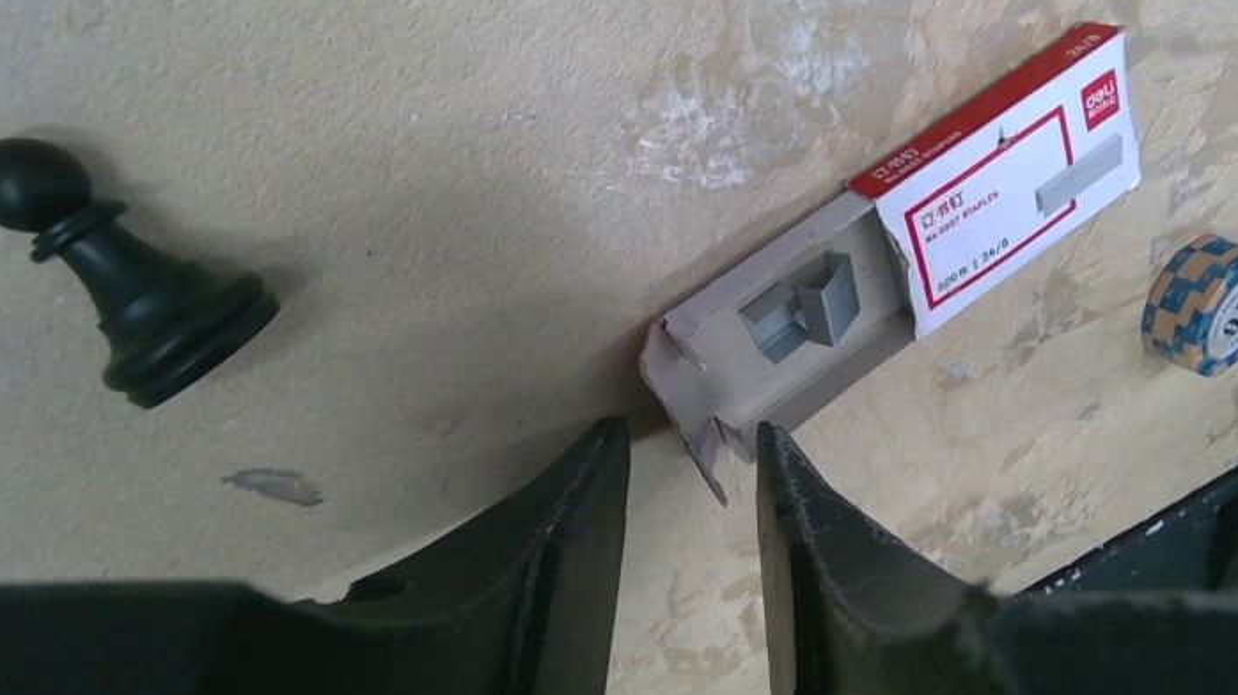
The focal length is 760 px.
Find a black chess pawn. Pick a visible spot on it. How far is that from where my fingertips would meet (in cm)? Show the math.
Where the fingertips would meet: at (690, 439), depth ≈ 14.8 cm
Black chess pawn: at (185, 311), depth ≈ 9.2 cm
Forward = object depth − fingertip depth = 9.2 − 14.8 = -5.6 cm
Right of the fingertips ≈ -5.9 cm
Down from the fingertips ≈ -2.5 cm
Straight-line distance = √(forward² + right² + down²) = √((-5.6)² + (-5.9)² + (-2.5)²) = 8.5 cm
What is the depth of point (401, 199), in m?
0.11
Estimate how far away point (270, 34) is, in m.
0.10
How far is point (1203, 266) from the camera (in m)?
0.21
